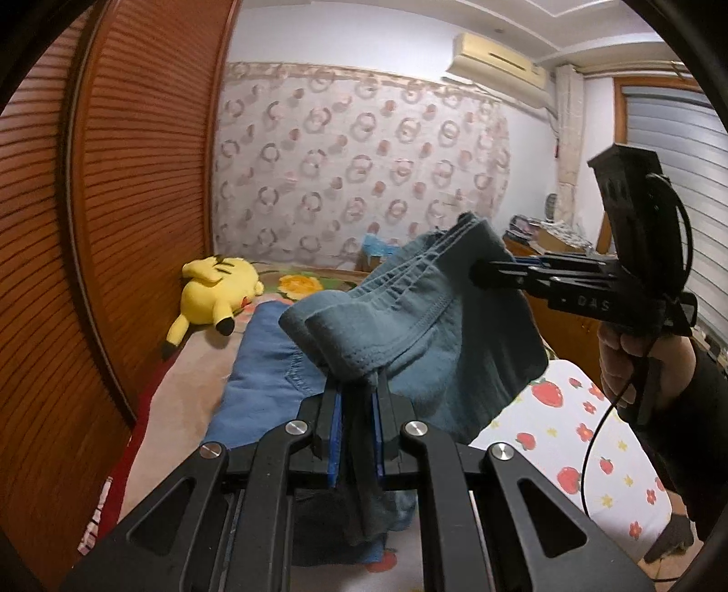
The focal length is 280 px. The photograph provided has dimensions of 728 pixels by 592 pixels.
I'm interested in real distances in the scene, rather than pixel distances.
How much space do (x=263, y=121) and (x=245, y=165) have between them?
349mm

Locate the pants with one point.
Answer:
(423, 319)

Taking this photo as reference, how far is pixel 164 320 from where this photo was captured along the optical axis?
73.9 centimetres

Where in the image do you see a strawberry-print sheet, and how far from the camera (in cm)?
(560,433), 31.2 cm

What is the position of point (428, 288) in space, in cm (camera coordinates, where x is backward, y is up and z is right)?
(-19.1, 1.2, 4.9)

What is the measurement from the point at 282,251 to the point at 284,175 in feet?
1.84

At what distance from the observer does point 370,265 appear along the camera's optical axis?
6.154 ft

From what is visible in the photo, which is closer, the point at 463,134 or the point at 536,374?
the point at 536,374

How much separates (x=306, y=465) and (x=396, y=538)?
21.7cm

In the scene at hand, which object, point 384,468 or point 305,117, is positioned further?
point 305,117

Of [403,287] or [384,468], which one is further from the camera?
[403,287]

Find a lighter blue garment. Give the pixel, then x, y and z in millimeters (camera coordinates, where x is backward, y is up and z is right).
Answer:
(260, 387), at (-222, -69, -83)

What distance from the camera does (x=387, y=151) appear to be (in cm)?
174.1

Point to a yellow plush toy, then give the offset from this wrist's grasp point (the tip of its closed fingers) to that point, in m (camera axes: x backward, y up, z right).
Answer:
(214, 292), offset (-0.669, 0.078, -0.446)

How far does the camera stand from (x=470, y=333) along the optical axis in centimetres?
18.8

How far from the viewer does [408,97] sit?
5.086 ft

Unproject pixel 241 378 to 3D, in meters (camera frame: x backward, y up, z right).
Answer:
(-0.237, -0.066, -0.106)

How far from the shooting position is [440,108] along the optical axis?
1588mm

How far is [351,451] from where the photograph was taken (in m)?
0.11

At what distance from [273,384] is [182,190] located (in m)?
0.86

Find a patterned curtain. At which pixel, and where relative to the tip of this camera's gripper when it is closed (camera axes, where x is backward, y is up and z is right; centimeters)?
(364, 173), offset (-167.2, 94.8, 4.8)

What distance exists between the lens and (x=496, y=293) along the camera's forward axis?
0.19 metres
